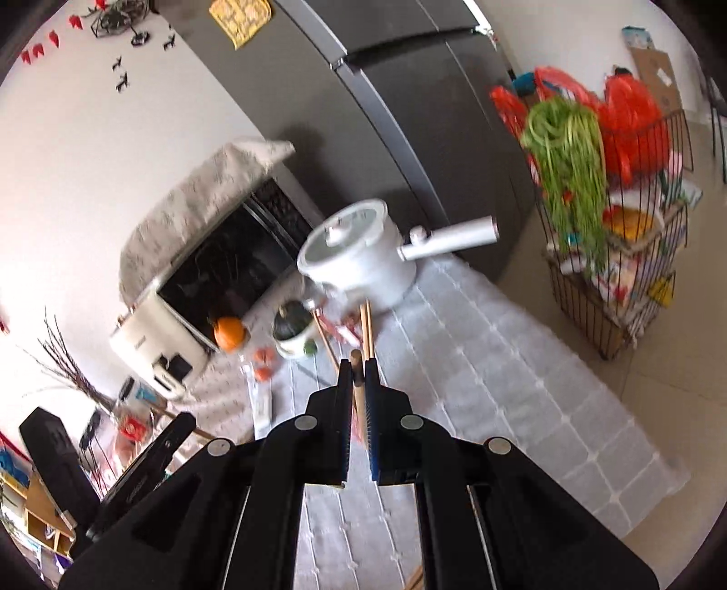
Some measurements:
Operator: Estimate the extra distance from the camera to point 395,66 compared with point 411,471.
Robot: 408 mm.
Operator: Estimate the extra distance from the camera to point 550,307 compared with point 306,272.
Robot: 114 mm.
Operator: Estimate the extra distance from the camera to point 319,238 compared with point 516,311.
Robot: 223 mm.
